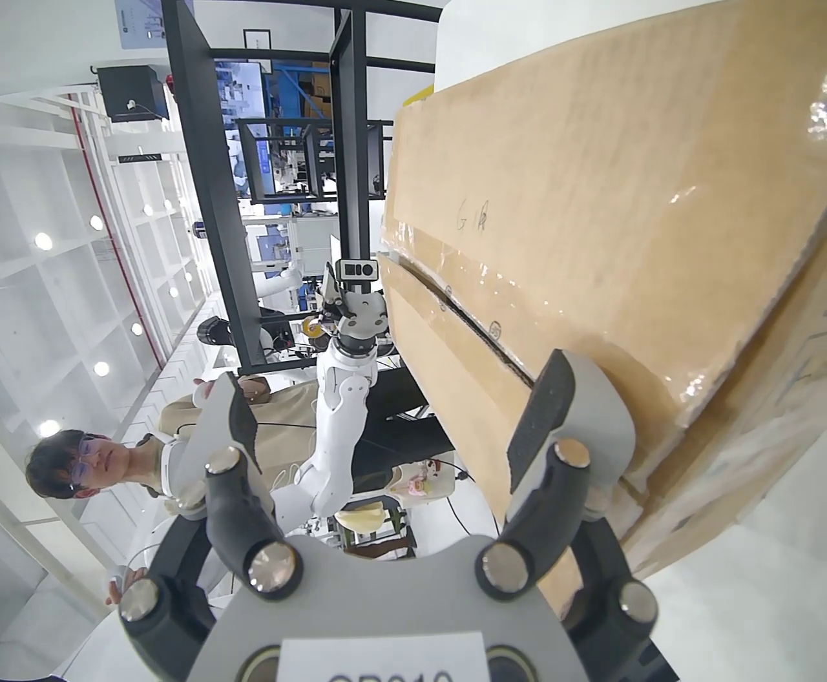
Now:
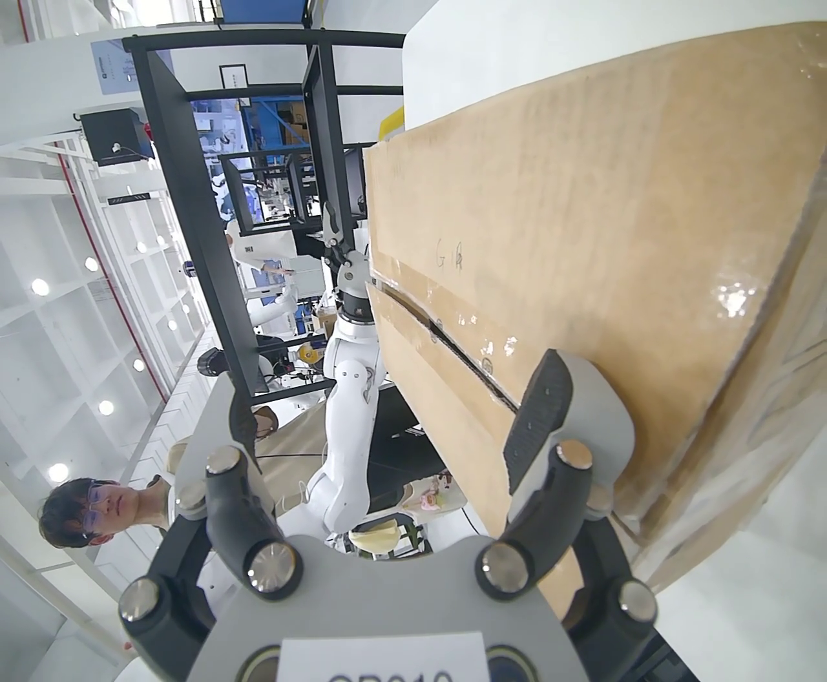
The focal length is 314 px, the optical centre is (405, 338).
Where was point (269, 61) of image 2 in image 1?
[295, 28]
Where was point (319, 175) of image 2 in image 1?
[338, 149]
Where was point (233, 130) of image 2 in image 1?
[252, 95]
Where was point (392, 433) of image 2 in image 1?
[387, 415]
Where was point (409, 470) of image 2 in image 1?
[402, 452]
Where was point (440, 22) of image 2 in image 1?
out of view
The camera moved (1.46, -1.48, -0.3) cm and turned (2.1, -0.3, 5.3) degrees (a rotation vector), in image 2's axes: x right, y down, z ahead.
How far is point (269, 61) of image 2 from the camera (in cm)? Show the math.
In image 1: (295, 28)
Lens distortion: too large to triangulate
Estimated depth ≈ 279.9 cm
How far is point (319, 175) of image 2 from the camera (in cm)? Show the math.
In image 1: (338, 149)
Lens distortion: small
Without the rotation = (338, 149) rotated by (-2.1, 0.3, -5.3) degrees = (325, 171)
Parallax in x = 325 − 319 = 6 px, too small to triangulate
Estimated depth ≈ 88.5 cm
